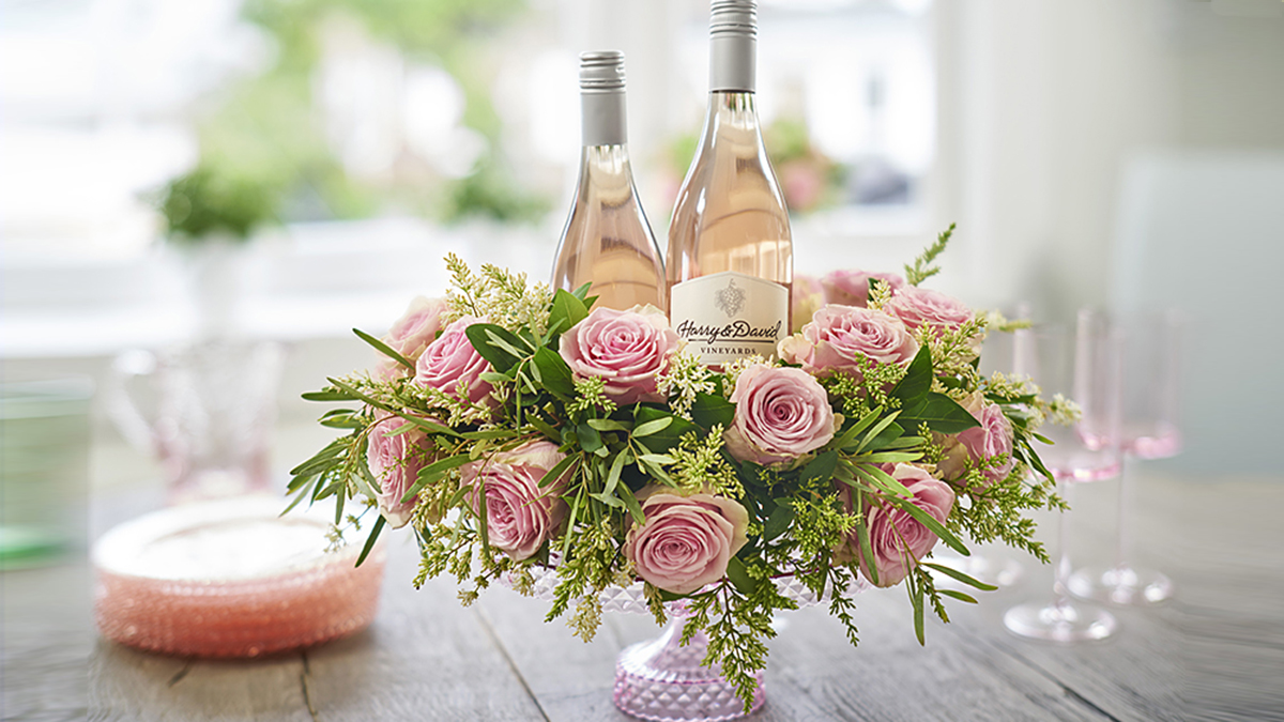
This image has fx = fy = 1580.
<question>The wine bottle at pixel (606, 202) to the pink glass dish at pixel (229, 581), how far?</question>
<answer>36.8 centimeters</answer>
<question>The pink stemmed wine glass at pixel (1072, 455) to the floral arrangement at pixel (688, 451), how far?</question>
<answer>45.1 centimeters</answer>
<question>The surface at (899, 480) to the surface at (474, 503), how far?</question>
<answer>24.2 centimeters</answer>
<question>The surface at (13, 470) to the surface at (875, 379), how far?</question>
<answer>70.0 centimeters</answer>
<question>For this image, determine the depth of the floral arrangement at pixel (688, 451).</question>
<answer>89.1 centimeters</answer>
